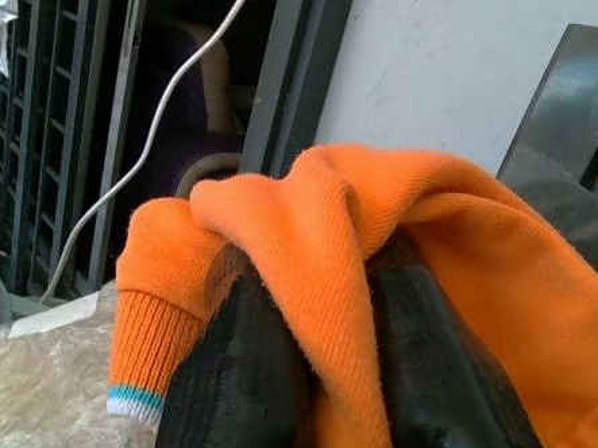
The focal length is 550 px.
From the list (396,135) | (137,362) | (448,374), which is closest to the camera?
(448,374)

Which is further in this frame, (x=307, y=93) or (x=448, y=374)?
(x=307, y=93)

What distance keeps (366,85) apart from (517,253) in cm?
66.9

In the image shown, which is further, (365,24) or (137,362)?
(365,24)

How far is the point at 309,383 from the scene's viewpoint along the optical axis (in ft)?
0.209

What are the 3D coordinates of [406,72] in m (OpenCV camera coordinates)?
(0.135, -0.191, 0.689)

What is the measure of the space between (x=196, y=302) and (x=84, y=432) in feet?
0.347

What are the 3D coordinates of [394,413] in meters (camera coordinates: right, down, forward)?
(0.010, 0.020, 0.060)

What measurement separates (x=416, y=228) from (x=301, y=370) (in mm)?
38

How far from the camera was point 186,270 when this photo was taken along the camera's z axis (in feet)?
0.282

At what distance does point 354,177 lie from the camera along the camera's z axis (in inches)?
3.34

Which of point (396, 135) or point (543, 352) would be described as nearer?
point (543, 352)

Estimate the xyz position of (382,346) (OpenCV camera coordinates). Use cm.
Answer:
(1.0, 1.4, 6.5)

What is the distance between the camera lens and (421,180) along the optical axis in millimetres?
85

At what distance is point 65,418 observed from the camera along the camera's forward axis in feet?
0.548

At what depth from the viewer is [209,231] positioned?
91mm

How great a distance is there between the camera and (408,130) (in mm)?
692

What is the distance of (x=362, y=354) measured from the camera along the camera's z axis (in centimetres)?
6.2

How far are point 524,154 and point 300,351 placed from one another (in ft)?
1.489

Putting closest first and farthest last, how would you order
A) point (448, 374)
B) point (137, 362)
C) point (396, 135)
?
point (448, 374)
point (137, 362)
point (396, 135)

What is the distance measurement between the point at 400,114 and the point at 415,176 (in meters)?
0.640

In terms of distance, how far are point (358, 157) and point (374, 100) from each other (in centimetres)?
66.0

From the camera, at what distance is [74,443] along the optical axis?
16.0 cm
